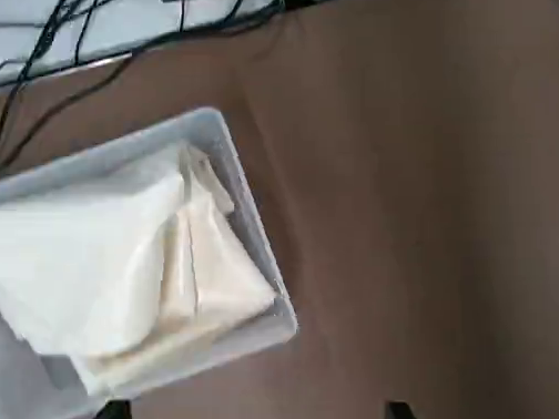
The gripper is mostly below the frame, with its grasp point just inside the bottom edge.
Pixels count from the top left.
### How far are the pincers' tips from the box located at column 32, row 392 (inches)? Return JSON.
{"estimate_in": 17.4}

